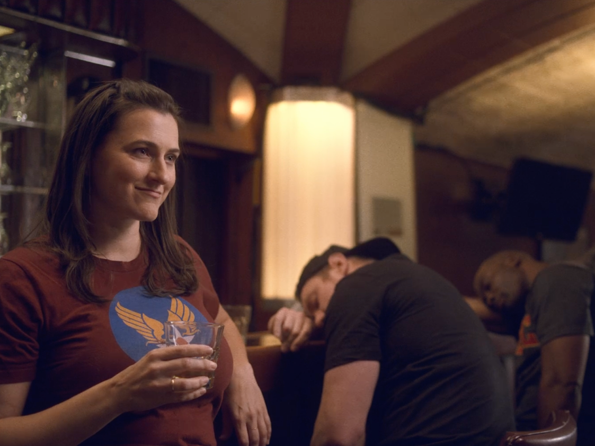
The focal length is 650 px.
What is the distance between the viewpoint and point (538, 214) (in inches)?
267

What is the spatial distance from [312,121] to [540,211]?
127 inches

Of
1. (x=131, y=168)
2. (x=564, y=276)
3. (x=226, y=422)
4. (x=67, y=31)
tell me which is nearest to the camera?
(x=131, y=168)

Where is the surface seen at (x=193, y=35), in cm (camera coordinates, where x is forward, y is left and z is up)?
(446, 70, 127)

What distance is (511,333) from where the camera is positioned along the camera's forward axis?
2.52m

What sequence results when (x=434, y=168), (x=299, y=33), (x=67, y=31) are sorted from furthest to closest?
(x=434, y=168), (x=299, y=33), (x=67, y=31)

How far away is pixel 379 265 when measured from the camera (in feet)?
5.59

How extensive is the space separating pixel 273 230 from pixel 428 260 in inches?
80.7

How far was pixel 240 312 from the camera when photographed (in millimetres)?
2007

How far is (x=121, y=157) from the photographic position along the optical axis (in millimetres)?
1244

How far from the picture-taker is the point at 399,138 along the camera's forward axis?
18.0ft

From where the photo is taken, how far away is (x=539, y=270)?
2299 millimetres

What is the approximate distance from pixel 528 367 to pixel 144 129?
1583 millimetres

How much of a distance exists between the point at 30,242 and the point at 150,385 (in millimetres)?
404

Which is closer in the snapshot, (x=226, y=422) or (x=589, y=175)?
(x=226, y=422)

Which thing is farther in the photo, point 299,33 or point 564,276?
point 299,33

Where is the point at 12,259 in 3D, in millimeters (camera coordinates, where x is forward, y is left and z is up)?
(1115, 472, -61)

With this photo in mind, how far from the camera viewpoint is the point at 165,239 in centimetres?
140

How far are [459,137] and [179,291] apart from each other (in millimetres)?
5638

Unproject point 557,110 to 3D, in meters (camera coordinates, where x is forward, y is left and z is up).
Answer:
(6.50, -2.67, 1.15)

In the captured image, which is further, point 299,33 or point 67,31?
point 299,33

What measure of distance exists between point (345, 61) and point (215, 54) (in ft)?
3.32

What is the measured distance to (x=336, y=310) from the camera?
1626 mm
